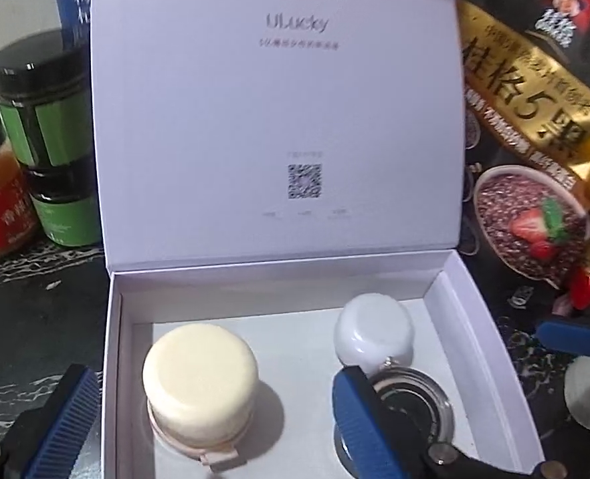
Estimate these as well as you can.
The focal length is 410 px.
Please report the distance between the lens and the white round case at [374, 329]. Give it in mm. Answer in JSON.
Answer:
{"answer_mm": 238}
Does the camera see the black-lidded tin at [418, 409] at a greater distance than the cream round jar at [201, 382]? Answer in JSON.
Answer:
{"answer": true}
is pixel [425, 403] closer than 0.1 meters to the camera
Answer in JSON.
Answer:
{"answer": false}
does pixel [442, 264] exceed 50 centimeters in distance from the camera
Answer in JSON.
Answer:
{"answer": false}
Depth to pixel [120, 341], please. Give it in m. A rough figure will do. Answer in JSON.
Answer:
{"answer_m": 0.21}
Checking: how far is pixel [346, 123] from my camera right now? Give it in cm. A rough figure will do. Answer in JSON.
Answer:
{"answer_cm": 23}
